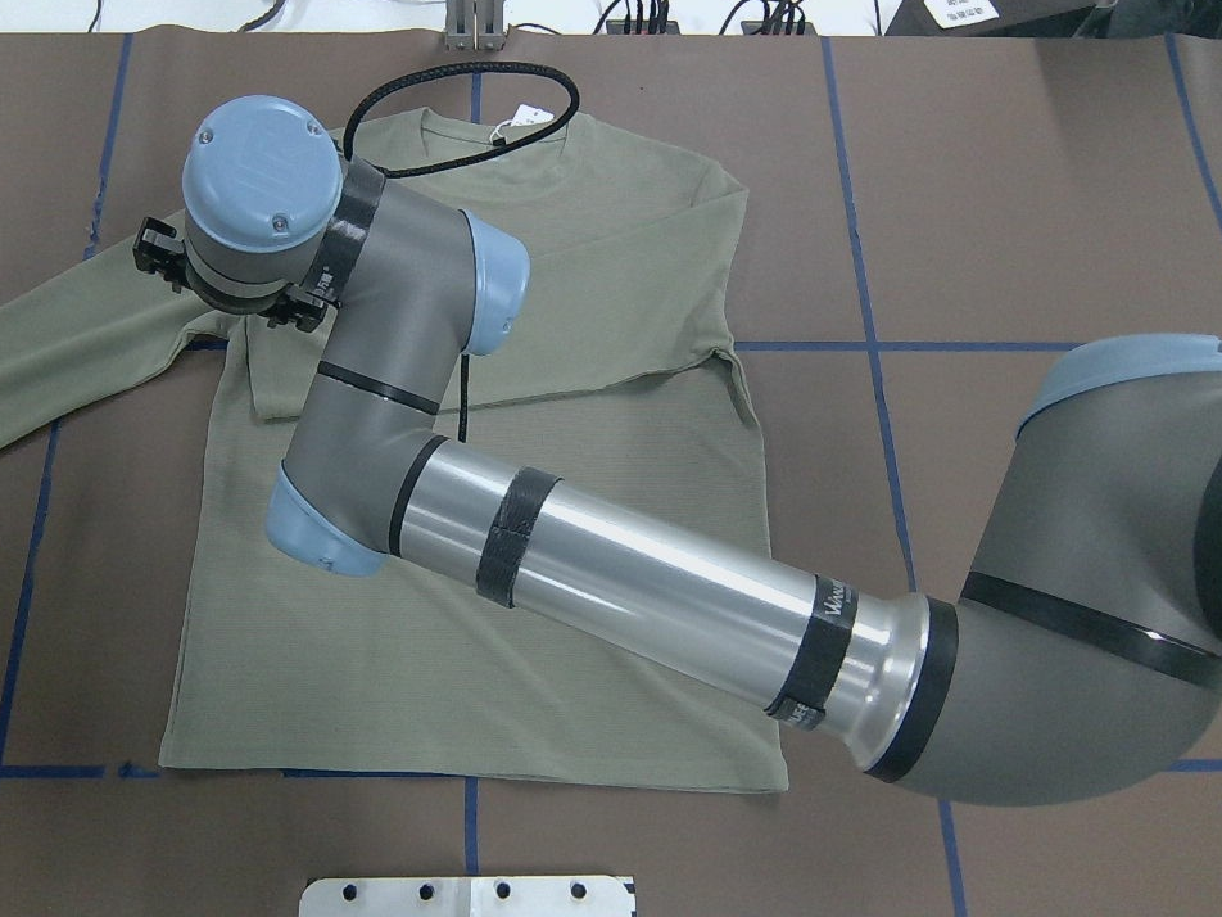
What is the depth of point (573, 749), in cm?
76.1
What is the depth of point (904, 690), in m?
0.419
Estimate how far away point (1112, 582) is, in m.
0.395
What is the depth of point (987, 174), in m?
0.980
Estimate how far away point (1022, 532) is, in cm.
43.0
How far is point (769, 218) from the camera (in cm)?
95.7
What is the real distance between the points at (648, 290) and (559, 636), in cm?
36.5
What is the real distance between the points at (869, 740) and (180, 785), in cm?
56.4
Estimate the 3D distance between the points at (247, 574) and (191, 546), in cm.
5.9
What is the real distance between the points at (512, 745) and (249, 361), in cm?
44.3
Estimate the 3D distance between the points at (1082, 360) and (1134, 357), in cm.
2.5
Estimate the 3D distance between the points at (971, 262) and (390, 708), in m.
0.739
